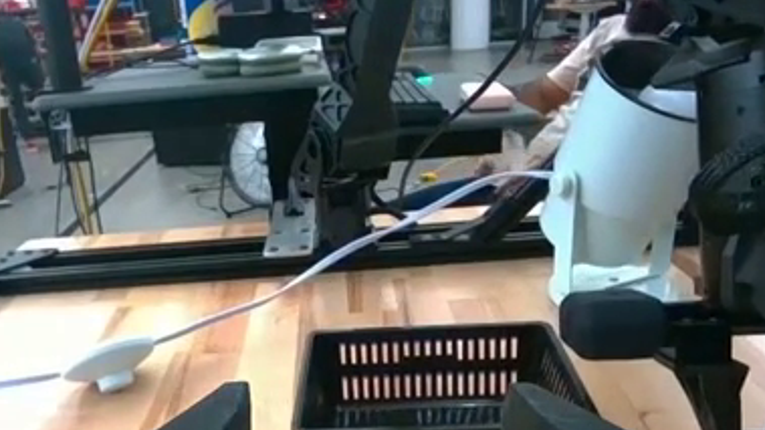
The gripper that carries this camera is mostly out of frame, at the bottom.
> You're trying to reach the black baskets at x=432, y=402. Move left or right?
right
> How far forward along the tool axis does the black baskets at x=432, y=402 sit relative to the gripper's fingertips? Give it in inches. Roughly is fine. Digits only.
11
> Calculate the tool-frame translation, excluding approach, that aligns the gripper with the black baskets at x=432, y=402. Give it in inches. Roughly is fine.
3 to the right, then 6 down
